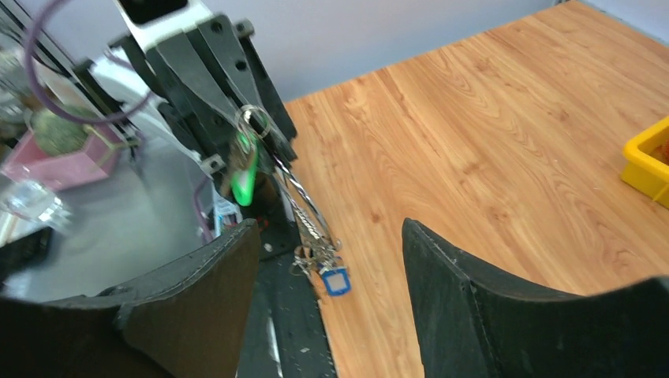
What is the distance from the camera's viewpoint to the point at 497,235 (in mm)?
448

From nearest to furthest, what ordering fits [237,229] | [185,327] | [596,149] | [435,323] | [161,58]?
[185,327], [435,323], [237,229], [161,58], [596,149]

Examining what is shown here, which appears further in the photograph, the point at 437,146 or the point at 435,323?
the point at 437,146

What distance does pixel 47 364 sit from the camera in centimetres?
4.4

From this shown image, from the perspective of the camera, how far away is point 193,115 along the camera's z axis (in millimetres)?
235

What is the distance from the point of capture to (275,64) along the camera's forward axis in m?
0.710

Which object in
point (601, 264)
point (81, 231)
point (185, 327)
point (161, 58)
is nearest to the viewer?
point (185, 327)

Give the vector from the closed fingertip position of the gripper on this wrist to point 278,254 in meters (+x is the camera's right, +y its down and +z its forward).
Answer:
(-0.071, 0.080, 0.342)

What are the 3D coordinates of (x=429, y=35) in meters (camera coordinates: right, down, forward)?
(0.218, -0.337, 0.745)

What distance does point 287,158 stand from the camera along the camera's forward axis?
196 mm

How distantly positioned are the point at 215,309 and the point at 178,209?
558mm

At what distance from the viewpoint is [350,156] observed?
59.0 centimetres

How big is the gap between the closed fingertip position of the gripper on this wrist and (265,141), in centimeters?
7.0

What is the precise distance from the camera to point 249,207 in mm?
507

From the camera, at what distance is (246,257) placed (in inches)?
4.96

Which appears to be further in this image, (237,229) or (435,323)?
(237,229)

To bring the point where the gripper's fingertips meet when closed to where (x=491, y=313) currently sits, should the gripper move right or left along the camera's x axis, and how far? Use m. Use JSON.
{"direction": "right", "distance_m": 0.037}

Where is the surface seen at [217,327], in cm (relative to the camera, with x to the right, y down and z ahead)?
(-3.2, 3.9, 9.4)

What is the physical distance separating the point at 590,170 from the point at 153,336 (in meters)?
0.578

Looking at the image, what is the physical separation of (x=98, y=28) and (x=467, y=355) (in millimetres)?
718

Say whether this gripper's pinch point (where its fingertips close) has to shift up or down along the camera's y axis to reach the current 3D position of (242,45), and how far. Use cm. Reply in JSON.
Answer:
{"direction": "up", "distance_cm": 12.4}

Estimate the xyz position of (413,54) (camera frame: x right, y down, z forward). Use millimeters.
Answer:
(189, -303, 772)

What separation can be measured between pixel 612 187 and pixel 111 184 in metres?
0.856

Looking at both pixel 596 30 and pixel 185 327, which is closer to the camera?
pixel 185 327

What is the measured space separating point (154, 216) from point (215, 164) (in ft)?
1.366

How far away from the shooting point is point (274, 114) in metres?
0.256

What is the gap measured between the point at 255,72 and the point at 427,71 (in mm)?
520
